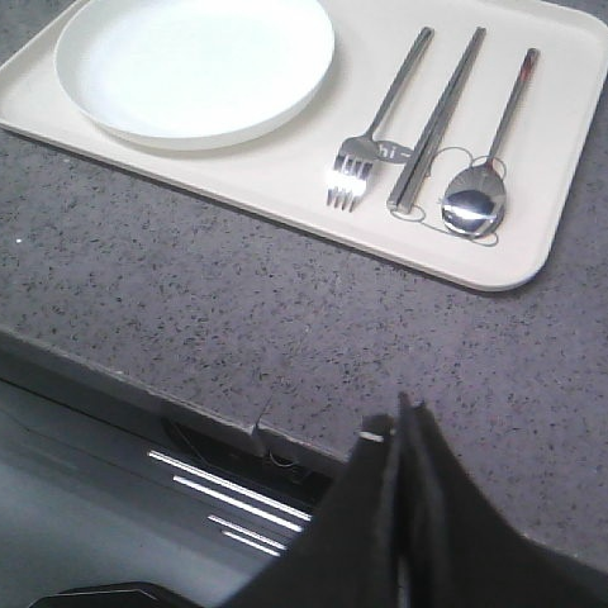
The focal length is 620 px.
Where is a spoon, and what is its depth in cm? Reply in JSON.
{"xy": [474, 199], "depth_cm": 37.3}
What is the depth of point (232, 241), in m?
0.365
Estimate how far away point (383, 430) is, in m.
0.107
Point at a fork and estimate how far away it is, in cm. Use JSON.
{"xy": [359, 152], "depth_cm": 38.2}
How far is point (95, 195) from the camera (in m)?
0.380
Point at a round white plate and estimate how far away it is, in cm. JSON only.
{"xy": [175, 75], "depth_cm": 43.2}
